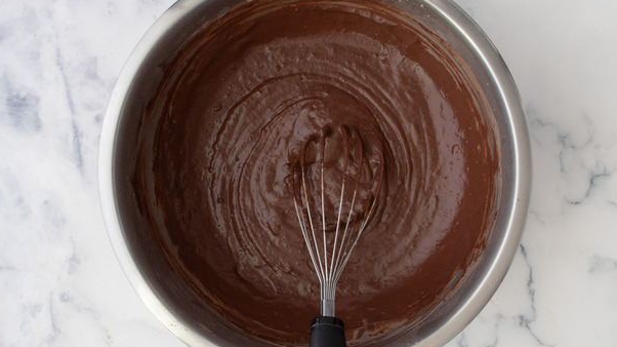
the stainless steel bowl at x=148, y=82 depth (from camera) (inches) = 18
